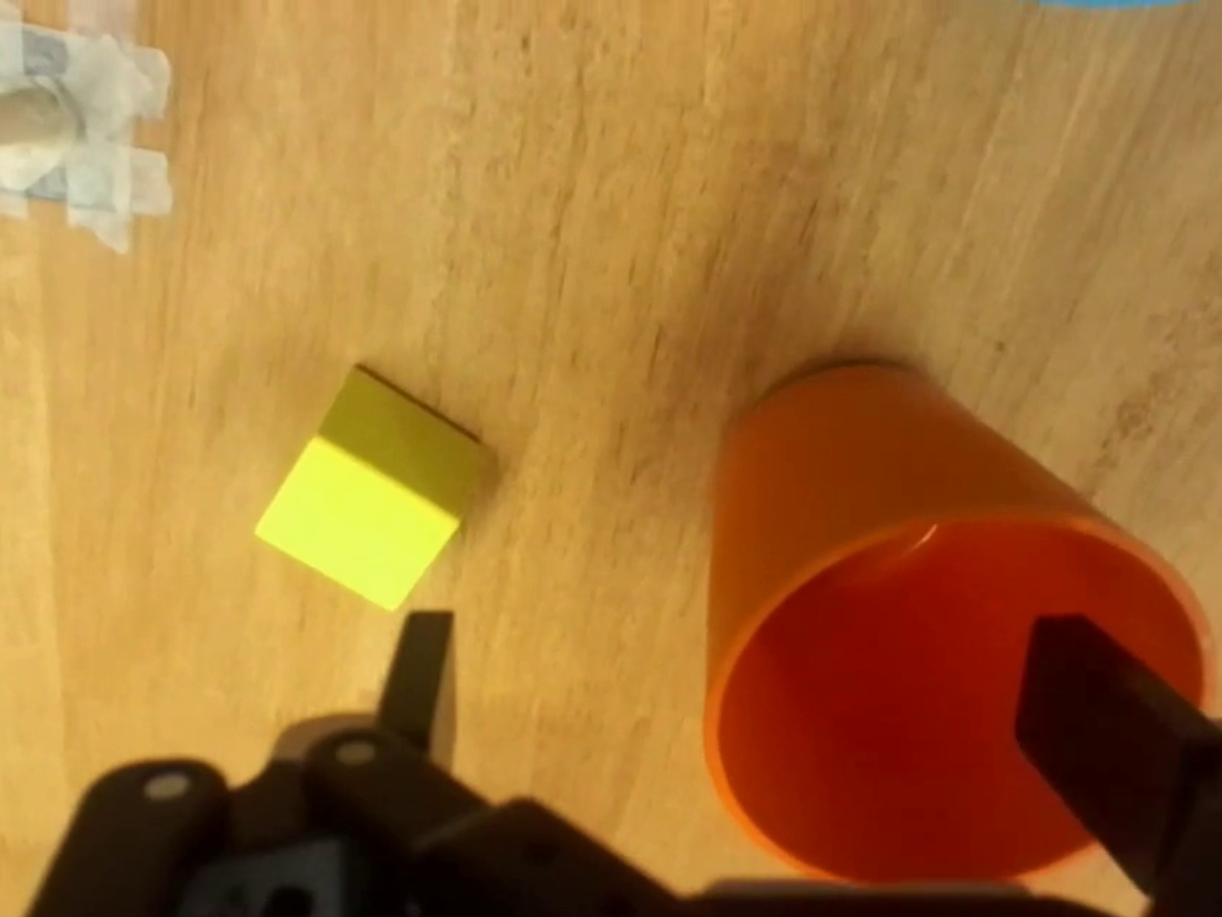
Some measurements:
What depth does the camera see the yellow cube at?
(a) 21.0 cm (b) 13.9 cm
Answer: a
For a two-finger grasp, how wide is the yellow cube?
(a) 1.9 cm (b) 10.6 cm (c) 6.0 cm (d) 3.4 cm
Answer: d
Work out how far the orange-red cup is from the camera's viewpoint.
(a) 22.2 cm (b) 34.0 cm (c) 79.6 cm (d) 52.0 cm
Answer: a
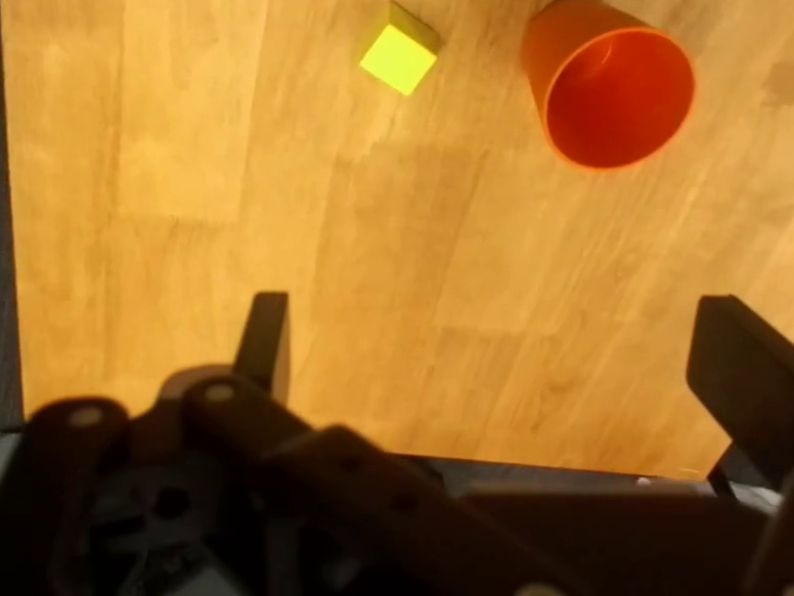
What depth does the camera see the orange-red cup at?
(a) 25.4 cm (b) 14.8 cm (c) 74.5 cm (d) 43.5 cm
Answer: d
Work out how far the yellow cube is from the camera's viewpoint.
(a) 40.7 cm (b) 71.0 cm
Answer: a
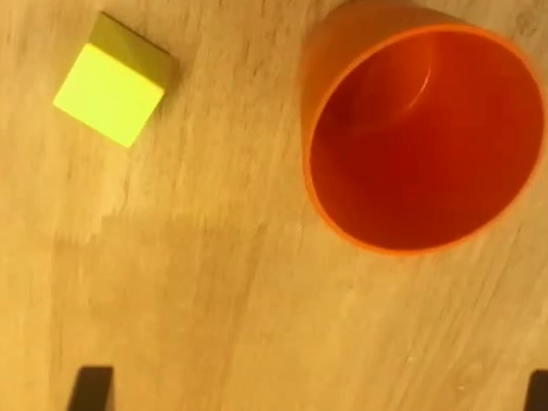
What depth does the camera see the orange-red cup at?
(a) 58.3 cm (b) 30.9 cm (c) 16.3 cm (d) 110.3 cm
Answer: b
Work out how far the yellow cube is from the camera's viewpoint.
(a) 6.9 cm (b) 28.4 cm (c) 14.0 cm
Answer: b
